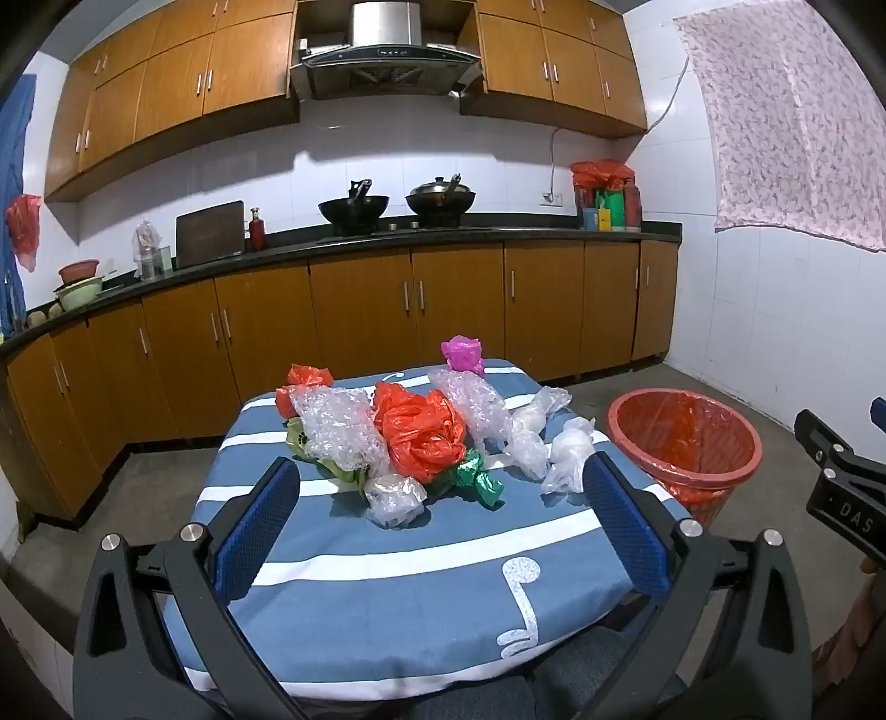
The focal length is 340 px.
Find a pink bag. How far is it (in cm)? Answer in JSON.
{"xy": [463, 355], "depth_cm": 48.1}
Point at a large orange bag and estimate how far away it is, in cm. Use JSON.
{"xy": [421, 430], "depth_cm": 33.9}
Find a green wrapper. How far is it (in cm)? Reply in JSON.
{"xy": [479, 477], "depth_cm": 34.1}
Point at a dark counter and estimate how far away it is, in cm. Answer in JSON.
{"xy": [388, 238], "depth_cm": 116.7}
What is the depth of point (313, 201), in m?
1.532
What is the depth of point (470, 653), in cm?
18.7
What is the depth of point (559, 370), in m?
1.579
